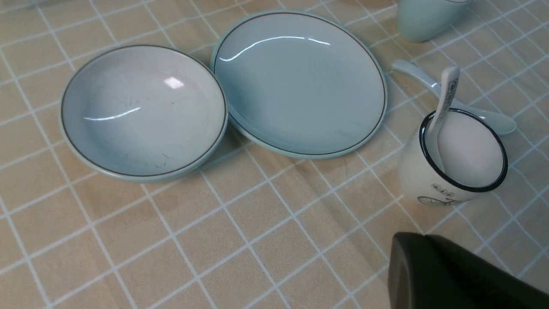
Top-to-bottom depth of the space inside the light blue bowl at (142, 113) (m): 0.04
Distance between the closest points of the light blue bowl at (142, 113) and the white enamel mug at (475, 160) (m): 0.15
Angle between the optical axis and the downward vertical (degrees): 30
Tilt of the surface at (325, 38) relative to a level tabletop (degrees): 25
